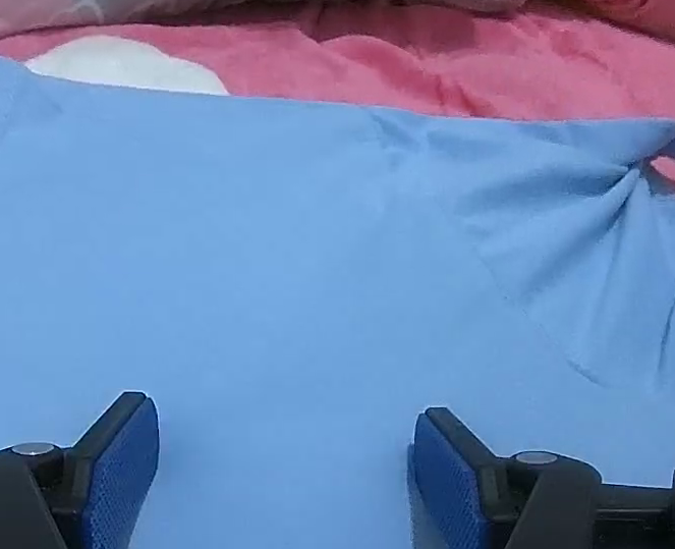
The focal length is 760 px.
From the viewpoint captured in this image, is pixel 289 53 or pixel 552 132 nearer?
pixel 552 132

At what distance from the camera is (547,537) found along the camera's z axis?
8.3cm

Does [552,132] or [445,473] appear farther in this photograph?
[552,132]

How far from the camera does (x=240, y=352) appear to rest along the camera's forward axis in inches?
6.60

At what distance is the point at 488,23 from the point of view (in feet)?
1.523

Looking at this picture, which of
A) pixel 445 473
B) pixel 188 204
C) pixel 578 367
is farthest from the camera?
pixel 188 204

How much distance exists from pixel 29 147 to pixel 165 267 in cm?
6.8

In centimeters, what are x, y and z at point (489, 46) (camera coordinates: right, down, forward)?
(9.0, -13.2, 42.4)

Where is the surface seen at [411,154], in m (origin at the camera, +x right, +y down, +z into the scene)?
(0.026, -0.041, 0.261)

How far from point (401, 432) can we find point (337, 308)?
4.1 cm

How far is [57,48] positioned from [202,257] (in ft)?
0.480

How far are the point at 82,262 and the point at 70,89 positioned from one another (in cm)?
9.5

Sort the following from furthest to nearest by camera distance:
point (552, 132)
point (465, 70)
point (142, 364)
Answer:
point (465, 70), point (552, 132), point (142, 364)

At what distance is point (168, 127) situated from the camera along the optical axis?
0.799 feet

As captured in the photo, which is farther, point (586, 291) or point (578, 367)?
point (586, 291)

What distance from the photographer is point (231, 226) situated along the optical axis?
0.678ft

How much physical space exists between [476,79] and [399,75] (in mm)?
50

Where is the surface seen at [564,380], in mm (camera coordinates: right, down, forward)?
(56, 26, 182)

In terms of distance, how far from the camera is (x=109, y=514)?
0.107 meters

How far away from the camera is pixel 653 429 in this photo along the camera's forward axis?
167 mm

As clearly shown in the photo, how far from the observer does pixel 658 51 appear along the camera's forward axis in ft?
1.659

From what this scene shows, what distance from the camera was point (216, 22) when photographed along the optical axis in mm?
337

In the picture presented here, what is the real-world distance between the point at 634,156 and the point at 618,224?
42 millimetres
